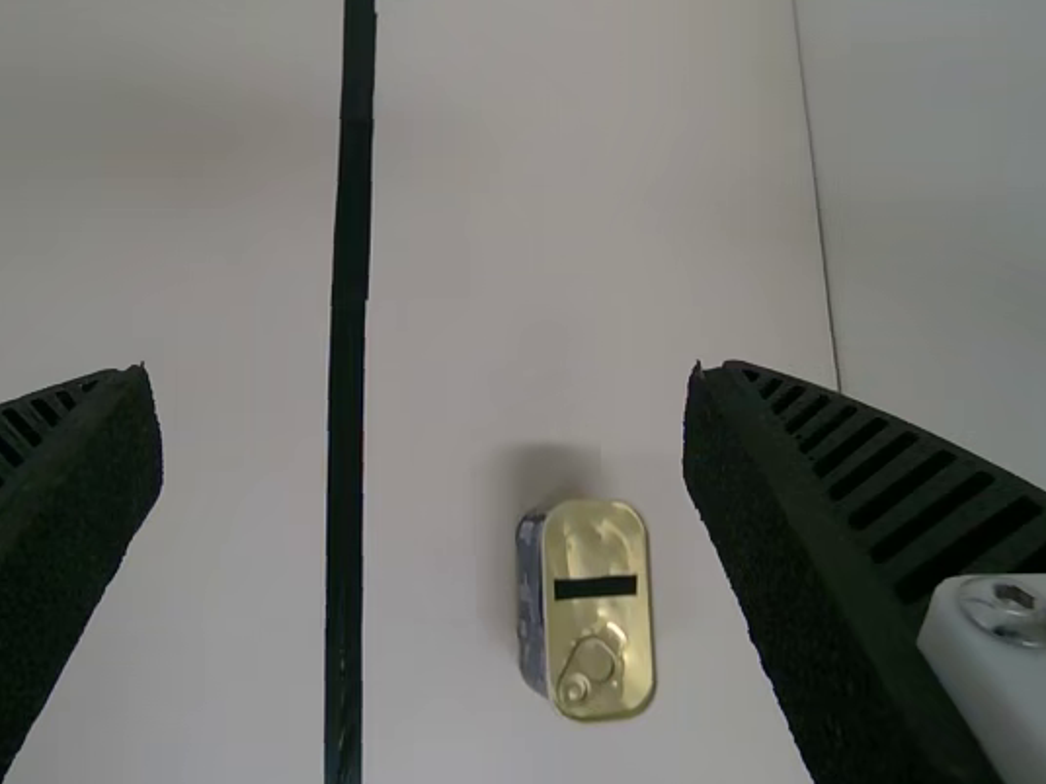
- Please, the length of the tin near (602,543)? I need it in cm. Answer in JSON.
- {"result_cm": 10.0}
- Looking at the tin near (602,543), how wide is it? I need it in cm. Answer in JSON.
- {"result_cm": 6.6}
